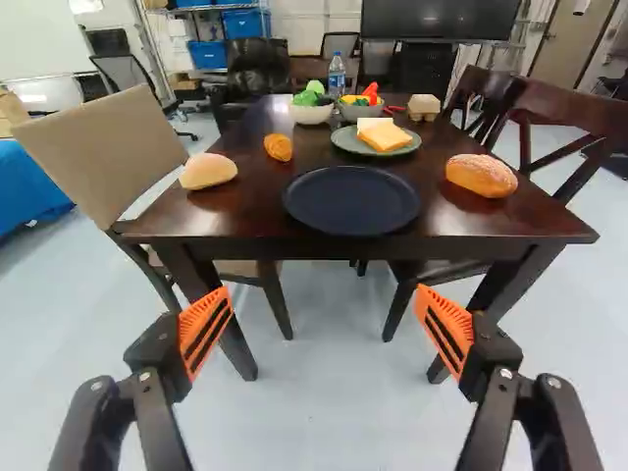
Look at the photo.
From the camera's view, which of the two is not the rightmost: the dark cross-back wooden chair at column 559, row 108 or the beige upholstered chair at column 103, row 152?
The beige upholstered chair

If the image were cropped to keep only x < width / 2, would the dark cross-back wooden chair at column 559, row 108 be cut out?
Yes

